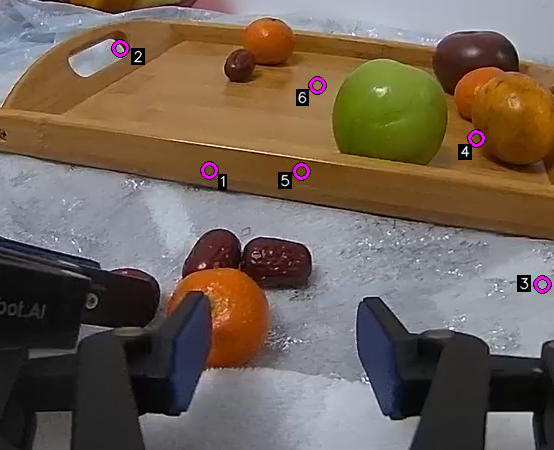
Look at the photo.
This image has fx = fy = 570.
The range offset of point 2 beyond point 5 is 18.9 centimetres.
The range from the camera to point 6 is 41.0 centimetres.
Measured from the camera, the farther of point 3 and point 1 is point 1.
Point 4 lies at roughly 33.5 centimetres from the camera.
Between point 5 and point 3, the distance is 12.4 centimetres.
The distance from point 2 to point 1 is 23.7 centimetres.
